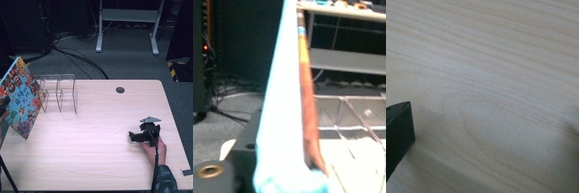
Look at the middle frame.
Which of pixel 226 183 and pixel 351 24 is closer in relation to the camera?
pixel 226 183

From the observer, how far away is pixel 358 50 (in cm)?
217.0

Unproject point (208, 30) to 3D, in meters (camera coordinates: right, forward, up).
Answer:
(-0.550, 1.987, 0.450)

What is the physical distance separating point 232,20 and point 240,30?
8.4cm

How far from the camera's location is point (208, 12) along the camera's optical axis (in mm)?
1948

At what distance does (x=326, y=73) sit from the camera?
7.971ft

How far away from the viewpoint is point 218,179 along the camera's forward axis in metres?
0.067

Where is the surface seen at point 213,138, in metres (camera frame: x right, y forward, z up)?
(-0.414, 1.559, -0.233)

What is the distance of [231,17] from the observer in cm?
196.4

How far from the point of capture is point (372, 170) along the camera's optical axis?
42.7 centimetres

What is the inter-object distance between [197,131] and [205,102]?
6.92 inches

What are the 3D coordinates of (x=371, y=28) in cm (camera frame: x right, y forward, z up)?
(63.6, 208.8, 52.6)

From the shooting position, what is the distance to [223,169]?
70 mm

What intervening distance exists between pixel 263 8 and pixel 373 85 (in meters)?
1.254

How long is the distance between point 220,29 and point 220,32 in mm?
18

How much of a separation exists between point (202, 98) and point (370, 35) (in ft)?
4.334

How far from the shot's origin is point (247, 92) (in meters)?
2.159

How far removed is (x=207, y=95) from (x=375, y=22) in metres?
1.325

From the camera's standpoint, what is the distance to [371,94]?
234.3 centimetres

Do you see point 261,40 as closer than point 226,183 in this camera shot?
No

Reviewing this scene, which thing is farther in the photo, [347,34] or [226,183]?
[347,34]
